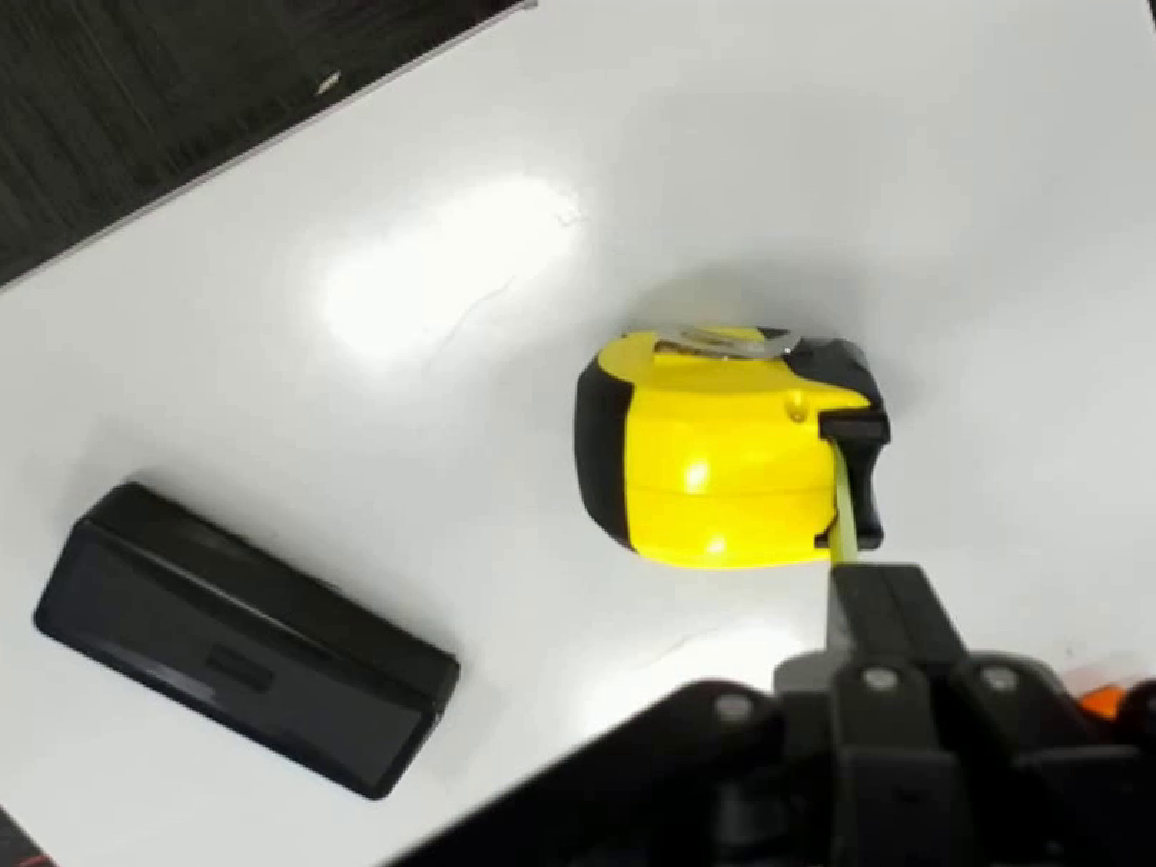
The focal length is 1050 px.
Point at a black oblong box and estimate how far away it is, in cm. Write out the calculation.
Position in the image: (189, 610)
Endpoints: (64, 545), (429, 733)
Apparent size = √((429 - 64)² + (733 - 545)²) = 411 px
Real size ≈ 12.0 cm
Distance from the camera = focal length · real size / apparent size = 1050 · 12.0 / 411 = 30.7 cm
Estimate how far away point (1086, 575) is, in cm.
33.6
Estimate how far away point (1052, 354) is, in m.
0.306
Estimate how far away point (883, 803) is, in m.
0.097
